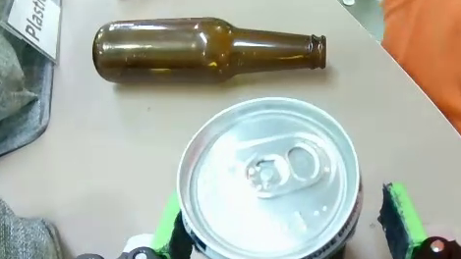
**Rebuilding this photo as paper cutout layers, should the upright dark can located at (269,179) be placed behind the brown bottle located at (203,51)?
a. yes
b. no**
b

**When a scanner sweeps this picture from top to bottom, does it reach the brown bottle located at (203,51) earlier than the upright dark can located at (269,179)?
a. yes
b. no**
a

